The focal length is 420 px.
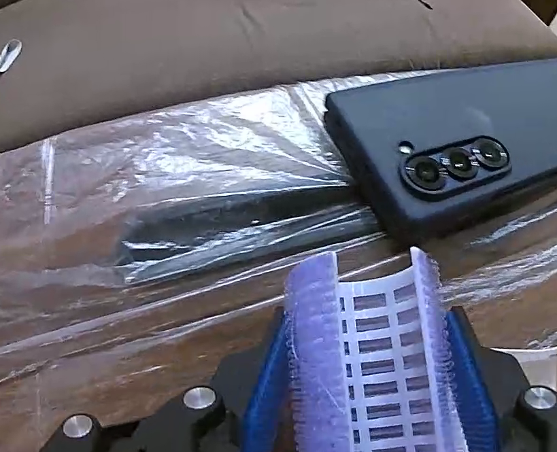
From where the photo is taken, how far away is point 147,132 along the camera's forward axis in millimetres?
163

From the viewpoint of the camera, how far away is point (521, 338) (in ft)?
0.405

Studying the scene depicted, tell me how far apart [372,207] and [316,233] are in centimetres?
2.2

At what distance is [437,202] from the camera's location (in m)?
0.131

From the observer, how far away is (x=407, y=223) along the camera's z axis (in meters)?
0.130

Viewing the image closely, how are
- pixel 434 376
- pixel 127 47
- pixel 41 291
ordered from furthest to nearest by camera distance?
pixel 127 47 → pixel 41 291 → pixel 434 376

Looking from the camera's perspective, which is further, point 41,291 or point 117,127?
point 117,127

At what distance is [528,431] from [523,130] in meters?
0.130

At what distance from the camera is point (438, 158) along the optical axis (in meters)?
0.139

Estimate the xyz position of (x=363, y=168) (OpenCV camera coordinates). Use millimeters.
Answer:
(29, -20, 143)

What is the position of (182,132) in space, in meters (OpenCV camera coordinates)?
(-0.039, -0.037, 0.163)

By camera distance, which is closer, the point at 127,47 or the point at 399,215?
the point at 399,215

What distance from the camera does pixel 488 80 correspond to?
164mm

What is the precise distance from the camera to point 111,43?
817mm

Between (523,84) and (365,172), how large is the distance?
98mm

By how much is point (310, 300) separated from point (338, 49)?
81.5 cm

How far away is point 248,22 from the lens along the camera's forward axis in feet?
2.817

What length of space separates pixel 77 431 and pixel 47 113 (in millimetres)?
818

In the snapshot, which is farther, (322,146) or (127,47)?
(127,47)

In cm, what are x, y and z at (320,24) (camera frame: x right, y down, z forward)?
(7.8, -45.0, 86.4)

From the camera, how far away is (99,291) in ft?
0.430

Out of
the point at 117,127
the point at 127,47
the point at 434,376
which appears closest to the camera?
the point at 434,376
